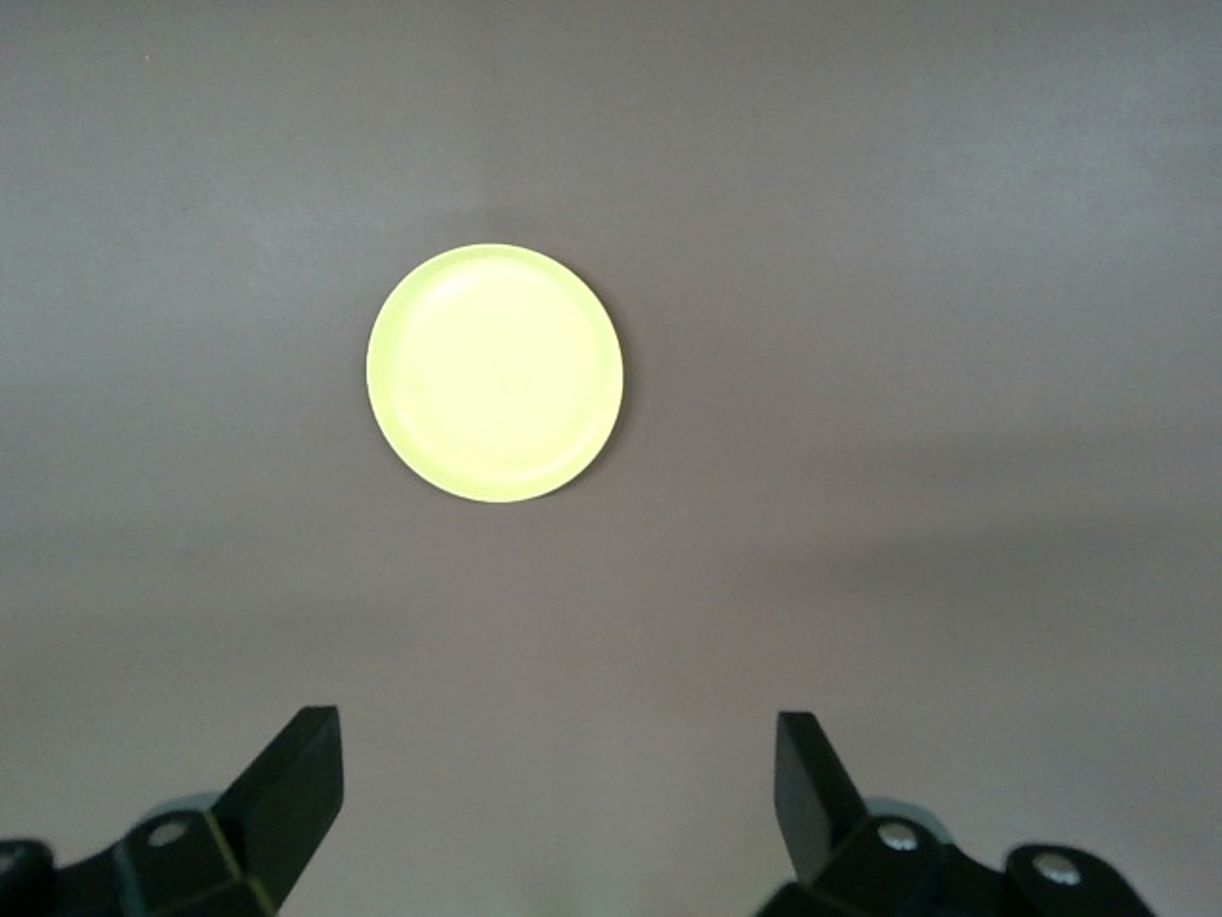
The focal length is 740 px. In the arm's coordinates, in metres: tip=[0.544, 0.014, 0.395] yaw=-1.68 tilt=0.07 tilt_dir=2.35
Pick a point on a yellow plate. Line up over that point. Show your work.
Yellow plate: at (493, 367)
Spot straight below the gripper: (620, 449)
Error right in the image ≈ -0.093 m
Error up in the image ≈ 0.062 m
Image right, in the arm's axes = (cos(yaw), sin(yaw)) = (cos(-1.68), sin(-1.68)) = (-0.109, -0.994)
Image up, in the arm's axes = (-sin(yaw), cos(yaw)) = (0.994, -0.109)
Move = error right * image right + error up * image up = -0.093 * (-0.109, -0.994) + 0.062 * (0.994, -0.109) = (0.072, 0.086) m
Goal = tip + move = (0.544, 0.014) + (0.072, 0.086) = (0.616, 0.100) m
Length of the move = sqrt(0.072^2 + 0.086^2) = 0.112 m
Lined up to begin with (within 0.02 m)? 0.112 >= 0.02, so no
